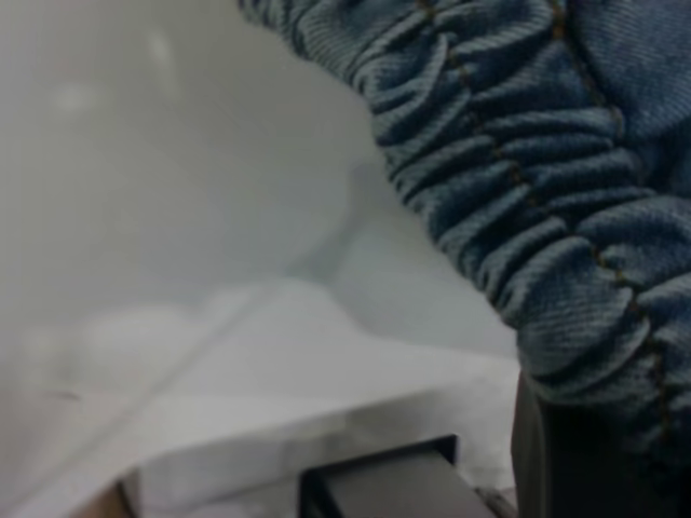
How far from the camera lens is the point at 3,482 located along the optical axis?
0.865ft

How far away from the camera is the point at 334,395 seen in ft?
1.039

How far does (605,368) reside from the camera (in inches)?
4.13

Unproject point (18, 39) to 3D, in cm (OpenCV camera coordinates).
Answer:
(-10.0, -6.8, 20.0)

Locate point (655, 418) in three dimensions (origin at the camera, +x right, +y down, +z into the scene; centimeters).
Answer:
(4.7, 2.4, 10.5)

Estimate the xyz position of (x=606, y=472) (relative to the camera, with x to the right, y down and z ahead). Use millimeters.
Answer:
(34, 28, 90)

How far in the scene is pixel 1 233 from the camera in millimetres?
217

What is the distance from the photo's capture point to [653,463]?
0.104m

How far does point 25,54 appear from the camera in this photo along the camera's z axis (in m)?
0.202

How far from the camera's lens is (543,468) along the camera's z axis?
9.1 centimetres

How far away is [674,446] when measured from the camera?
99 millimetres

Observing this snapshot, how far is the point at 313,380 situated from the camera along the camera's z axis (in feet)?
1.006
